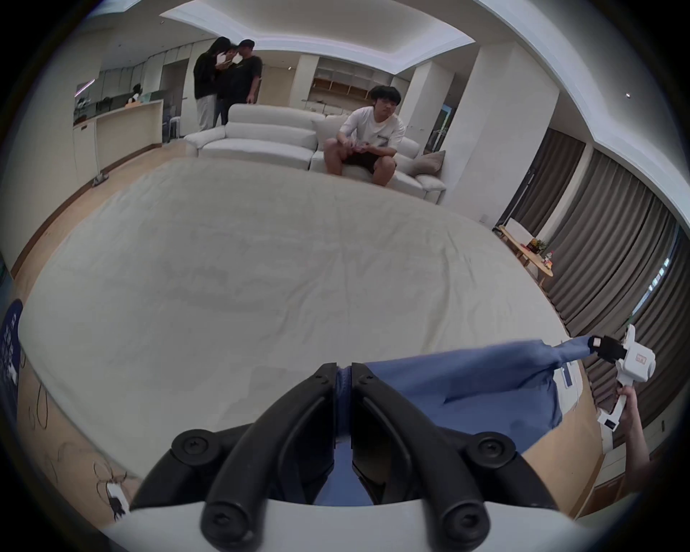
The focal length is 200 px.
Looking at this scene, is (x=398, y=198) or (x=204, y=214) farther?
(x=398, y=198)

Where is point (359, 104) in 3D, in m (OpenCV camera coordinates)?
(0.370, -4.541, 4.098)

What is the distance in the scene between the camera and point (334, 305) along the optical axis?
14.23 inches

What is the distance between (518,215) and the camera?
269.1 centimetres

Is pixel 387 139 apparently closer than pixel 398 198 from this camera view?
No

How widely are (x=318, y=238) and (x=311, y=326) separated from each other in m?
0.246

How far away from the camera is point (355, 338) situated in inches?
12.77

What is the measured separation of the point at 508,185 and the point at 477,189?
17.23 inches

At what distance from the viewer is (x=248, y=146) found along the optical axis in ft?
5.149

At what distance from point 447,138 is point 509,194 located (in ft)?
3.059

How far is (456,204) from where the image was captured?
1811 mm

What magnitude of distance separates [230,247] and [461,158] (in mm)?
2110

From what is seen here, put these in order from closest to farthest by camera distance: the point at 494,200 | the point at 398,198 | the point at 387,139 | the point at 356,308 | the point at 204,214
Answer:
the point at 356,308, the point at 204,214, the point at 398,198, the point at 387,139, the point at 494,200

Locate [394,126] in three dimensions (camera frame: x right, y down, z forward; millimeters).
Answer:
(402, -1226, 1343)

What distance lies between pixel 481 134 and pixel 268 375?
7.236 ft

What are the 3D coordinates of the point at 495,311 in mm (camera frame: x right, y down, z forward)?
(447, 102, 497)

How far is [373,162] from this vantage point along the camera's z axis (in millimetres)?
1515

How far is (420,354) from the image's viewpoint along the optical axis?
33.4 cm

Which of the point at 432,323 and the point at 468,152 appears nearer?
the point at 432,323

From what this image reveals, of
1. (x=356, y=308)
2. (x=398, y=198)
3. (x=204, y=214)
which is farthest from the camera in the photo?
(x=398, y=198)

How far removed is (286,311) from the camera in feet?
1.065

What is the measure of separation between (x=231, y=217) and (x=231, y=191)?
180 millimetres

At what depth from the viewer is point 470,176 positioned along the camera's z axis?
1582mm
